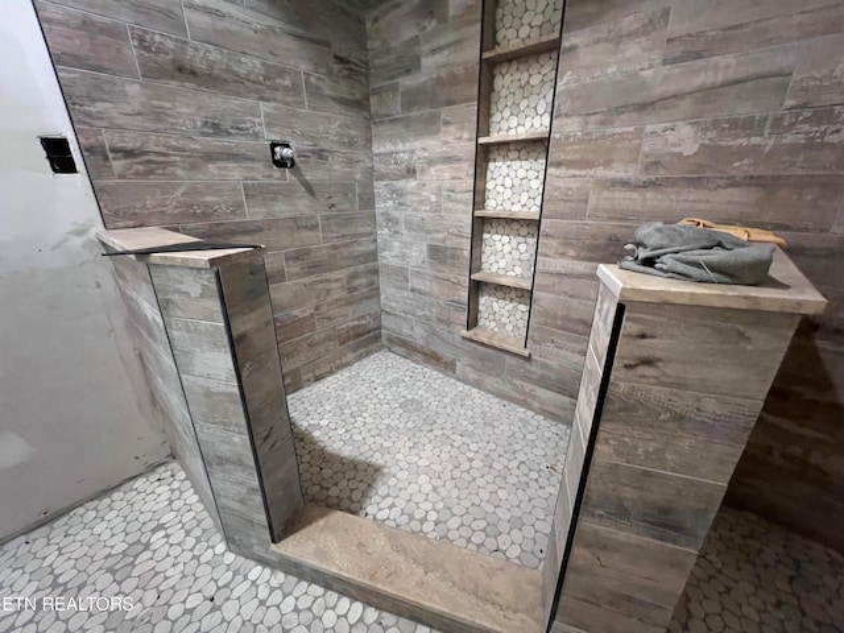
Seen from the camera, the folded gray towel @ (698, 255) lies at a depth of 74.0 centimetres.
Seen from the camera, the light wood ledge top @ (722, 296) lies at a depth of 67.9 centimetres.
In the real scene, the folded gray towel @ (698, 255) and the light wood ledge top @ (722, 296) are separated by 10.3 centimetres, point to point.
